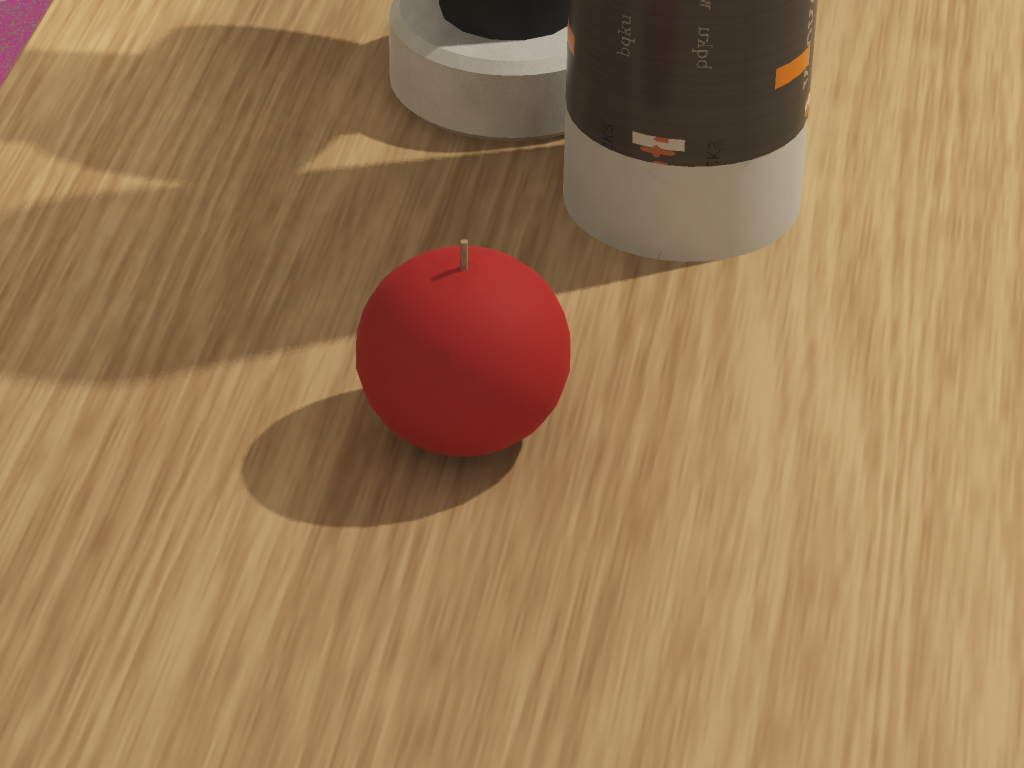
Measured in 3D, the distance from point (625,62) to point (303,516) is 20.4 cm.
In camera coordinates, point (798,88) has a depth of 109.0 cm.
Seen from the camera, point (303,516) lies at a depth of 98.6 cm.
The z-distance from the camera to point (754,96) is 107.4 cm.
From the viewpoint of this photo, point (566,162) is 112.7 cm away.
